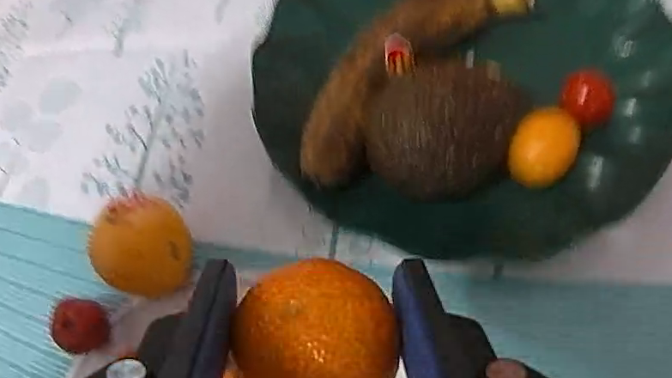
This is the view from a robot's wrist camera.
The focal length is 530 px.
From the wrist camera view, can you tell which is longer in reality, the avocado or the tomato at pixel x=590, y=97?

the avocado

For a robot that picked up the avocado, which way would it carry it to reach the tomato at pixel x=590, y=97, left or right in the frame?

right

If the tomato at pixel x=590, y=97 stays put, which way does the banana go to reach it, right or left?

right

